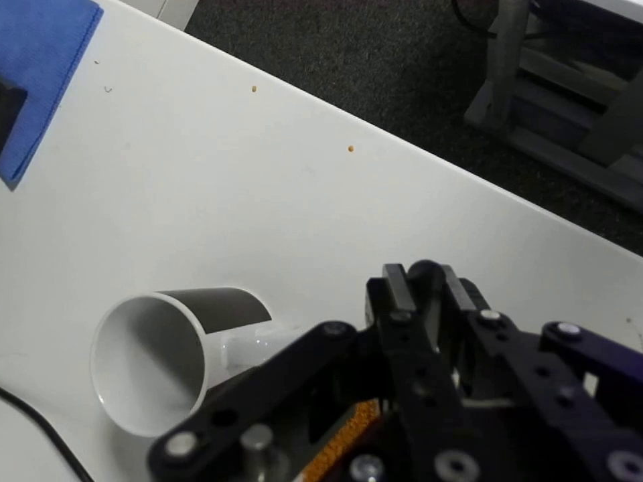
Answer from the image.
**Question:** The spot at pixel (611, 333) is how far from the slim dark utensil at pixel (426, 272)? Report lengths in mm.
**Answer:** 201 mm

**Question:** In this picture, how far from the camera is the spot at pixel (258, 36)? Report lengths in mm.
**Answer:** 1405 mm

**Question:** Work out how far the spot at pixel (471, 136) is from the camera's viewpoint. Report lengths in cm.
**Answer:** 118.4 cm

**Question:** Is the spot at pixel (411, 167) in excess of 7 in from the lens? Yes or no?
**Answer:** yes

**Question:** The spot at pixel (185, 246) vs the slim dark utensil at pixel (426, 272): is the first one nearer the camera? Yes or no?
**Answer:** no

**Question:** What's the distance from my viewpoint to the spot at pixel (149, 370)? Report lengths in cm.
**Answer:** 33.0 cm

